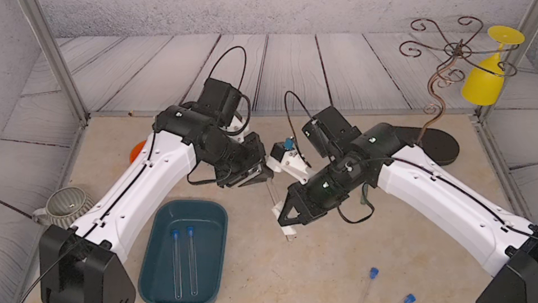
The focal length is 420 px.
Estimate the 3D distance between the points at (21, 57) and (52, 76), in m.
0.149
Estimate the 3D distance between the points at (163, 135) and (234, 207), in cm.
48.9
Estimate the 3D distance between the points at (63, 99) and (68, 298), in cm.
83.0
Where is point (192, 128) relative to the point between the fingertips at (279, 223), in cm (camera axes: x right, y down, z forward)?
-12.8, -16.5, -18.1
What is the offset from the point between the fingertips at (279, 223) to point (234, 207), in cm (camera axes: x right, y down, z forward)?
-9.6, 1.0, 26.4
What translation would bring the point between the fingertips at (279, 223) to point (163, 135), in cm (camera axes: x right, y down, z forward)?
-16.6, -15.6, -19.0
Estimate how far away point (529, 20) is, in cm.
102.3
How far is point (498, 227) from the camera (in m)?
0.481
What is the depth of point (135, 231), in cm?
51.6
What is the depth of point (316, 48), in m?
1.113
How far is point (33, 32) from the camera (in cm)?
102.9
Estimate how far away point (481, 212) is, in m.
0.496
